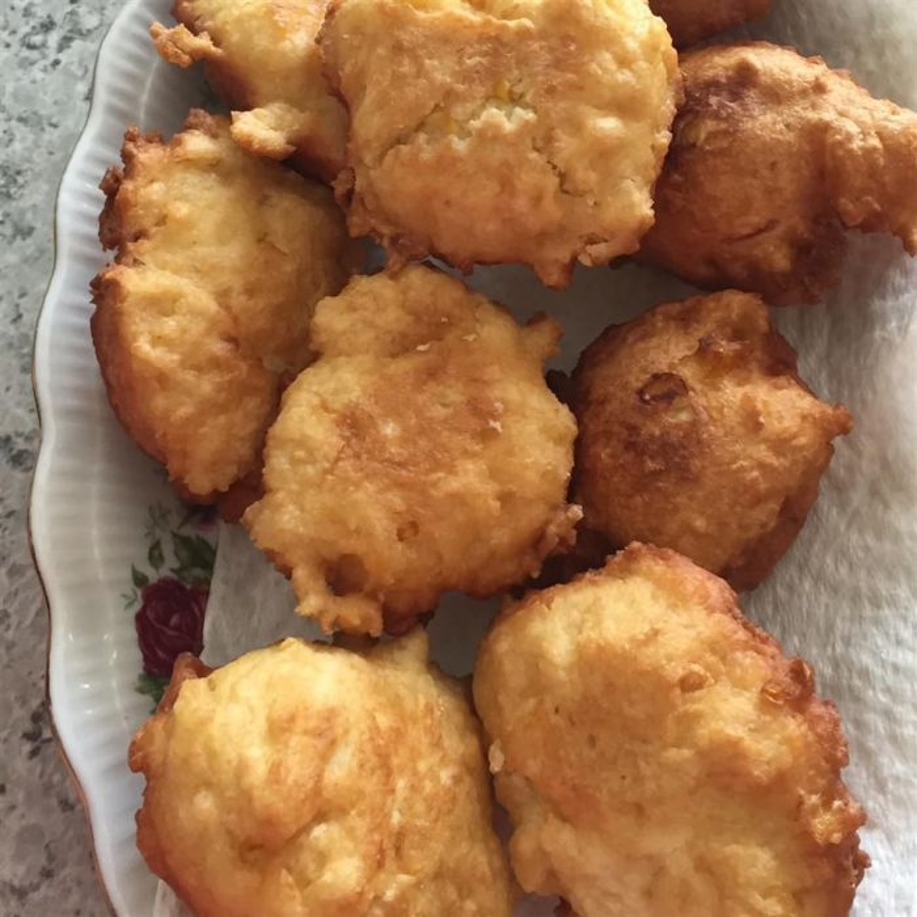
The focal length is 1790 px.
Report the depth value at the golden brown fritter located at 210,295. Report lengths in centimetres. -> approx. 32.9 centimetres
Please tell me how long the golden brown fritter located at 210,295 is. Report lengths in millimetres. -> approx. 70 millimetres
